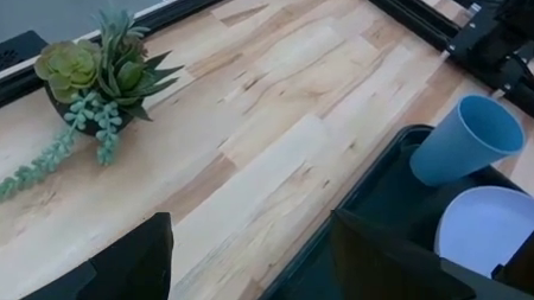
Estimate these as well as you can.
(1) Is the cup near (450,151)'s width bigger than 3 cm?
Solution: Yes
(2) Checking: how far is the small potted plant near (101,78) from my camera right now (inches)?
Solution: 14.2 in
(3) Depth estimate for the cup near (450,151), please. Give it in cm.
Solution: 44.7 cm
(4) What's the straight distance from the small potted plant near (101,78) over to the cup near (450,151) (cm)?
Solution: 39.7 cm
